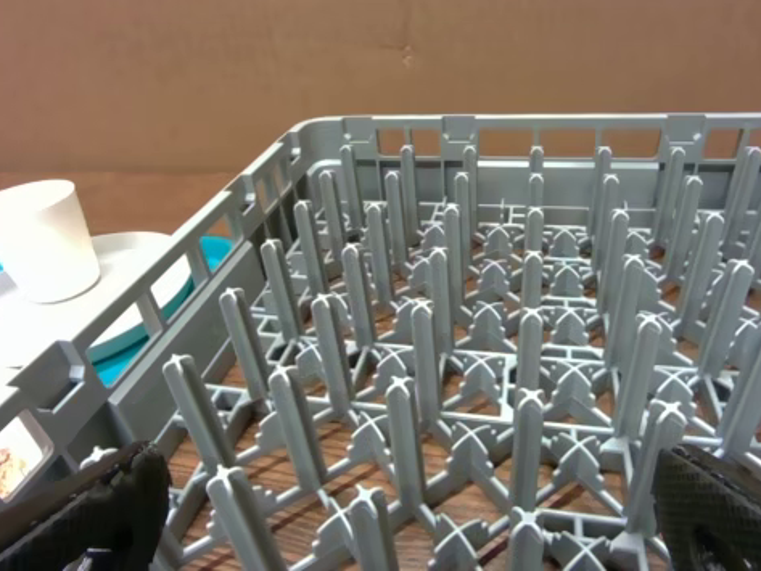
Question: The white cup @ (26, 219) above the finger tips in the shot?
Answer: Yes.

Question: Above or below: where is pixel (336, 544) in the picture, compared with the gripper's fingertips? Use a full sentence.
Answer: Pixel (336, 544) appears below the gripper's fingertips in the picture.

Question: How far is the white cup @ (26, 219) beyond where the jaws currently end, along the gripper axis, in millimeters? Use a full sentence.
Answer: Looking down the gripper's axis, the fingertips are behind the white cup @ (26, 219) by 298 mm.

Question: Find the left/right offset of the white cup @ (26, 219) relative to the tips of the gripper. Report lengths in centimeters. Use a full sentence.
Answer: I need to move sideways to line up with the white cup @ (26, 219), and the move is 29 cm left.

